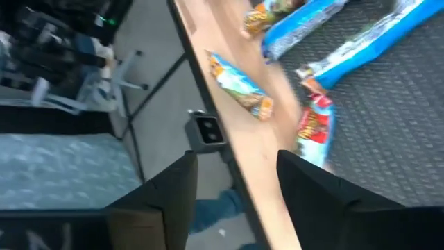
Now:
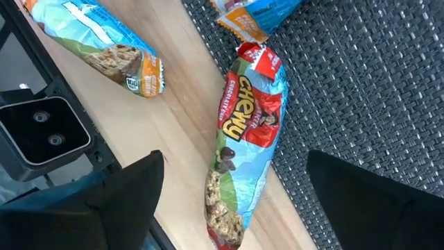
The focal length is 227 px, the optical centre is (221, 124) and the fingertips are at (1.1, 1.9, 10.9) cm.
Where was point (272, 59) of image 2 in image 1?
[326, 100]
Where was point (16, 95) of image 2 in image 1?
[198, 113]
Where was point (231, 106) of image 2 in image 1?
[304, 123]
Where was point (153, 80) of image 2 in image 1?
[266, 110]
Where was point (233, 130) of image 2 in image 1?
[304, 135]
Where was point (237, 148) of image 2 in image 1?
[306, 144]
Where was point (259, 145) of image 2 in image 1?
[317, 142]
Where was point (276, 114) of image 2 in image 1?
[327, 126]
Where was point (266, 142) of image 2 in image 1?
[321, 141]
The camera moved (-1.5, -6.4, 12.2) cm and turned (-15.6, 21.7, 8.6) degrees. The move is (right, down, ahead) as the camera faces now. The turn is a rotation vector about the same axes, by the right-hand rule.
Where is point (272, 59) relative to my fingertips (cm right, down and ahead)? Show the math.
Same point in image 1: (326, 100)
Lens distortion: too large to triangulate
Depth ≈ 10.5 cm
Right of the camera = (x - centre x) · depth / focal length = (272 - 221) · 10.5 / 227 = 2.4 cm
Down from the camera = (y - centre y) · depth / focal length = (59 - 124) · 10.5 / 227 = -3.0 cm
Offset = (right, down, depth) - fingertips = (2.4, -3.0, 10.5) - (1.1, 1.9, 10.9) = (1.3, -4.9, -0.4) cm
Is that point where the fingertips would close? no
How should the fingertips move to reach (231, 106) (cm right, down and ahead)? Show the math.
Same point in image 1: (304, 123)
Lens distortion: small
Without the rotation = (304, 123) rotated by (15.6, -21.7, -8.6) degrees = (210, 55)
Shift in y = 55 - 106 = -51 px
Pixels from centre = 55 - 124 = -69 px
Depth = (focal length · move down - pixels from centre · move ahead) / shift = (227 · (-6.4) - (-69) · 12.2) / (-51) = (-1452.8 - (-841.8)) / (-51) = -611 / (-51) = 12.0 cm
Right of the camera = (x - centre x) · depth / focal length = (231 - 221) · 12.0 / 227 = 0.5 cm
Down from the camera = (y - centre y) · depth / focal length = (106 - 124) · 12.0 / 227 = -1.0 cm
Offset = (right, down, depth) - fingertips = (0.5, -1.0, 12.0) - (1.1, 1.9, 10.9) = (-0.6, -2.9, 1.1) cm
Is that point where the fingertips would close? no
